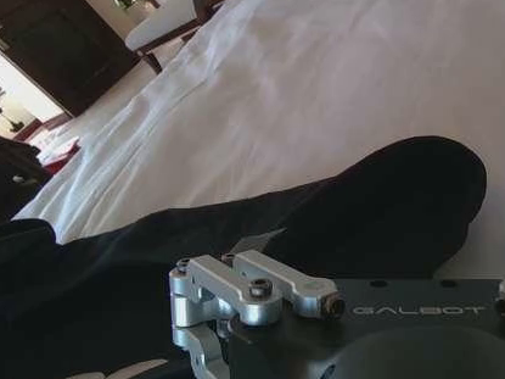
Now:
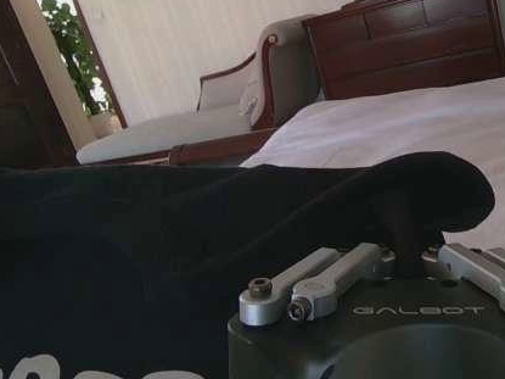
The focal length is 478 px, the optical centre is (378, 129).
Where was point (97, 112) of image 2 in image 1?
[131, 3]
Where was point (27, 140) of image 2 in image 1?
[82, 46]
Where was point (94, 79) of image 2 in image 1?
out of view
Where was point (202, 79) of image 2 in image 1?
out of view
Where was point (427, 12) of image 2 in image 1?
out of view
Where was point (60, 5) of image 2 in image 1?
out of view
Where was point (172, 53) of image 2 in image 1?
out of view
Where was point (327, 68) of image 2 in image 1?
out of view
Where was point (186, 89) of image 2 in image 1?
out of view
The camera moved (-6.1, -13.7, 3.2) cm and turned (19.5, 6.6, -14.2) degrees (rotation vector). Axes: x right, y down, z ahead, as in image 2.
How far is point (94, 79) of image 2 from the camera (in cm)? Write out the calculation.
In image 1: out of view, so can't triangulate
Estimated depth ~ 474.4 cm
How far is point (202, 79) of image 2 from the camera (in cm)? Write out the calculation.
In image 1: out of view, so can't triangulate
Estimated depth ~ 373.8 cm
